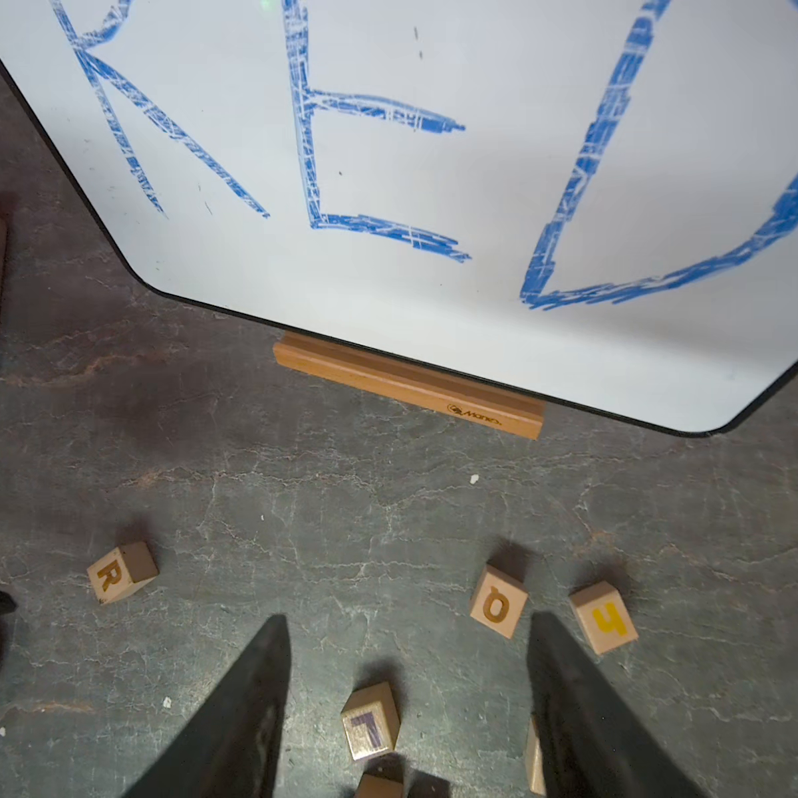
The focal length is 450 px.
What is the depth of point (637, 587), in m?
0.32
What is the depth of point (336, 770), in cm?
32.2
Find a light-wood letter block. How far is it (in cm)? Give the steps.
Location: (596, 602)
Opposite edges: (581, 626), (625, 607)
Size in the image = sqrt((625 - 581)^2 + (626 - 607)^2) = 48 px
True size: about 3.0 cm
Depth = focal length * true size / size in the image = 450 * 3.0 / 48 = 28.1 cm
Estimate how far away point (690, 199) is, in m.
0.17
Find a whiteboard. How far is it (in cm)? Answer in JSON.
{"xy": [588, 203], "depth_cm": 18.8}
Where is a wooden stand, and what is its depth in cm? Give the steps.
Location: (370, 372)
Opposite edges: (276, 344), (542, 421)
Size in the image = sqrt((542 - 276)^2 + (421 - 344)^2) = 277 px
True size: about 18.9 cm
Depth = focal length * true size / size in the image = 450 * 18.9 / 277 = 30.7 cm
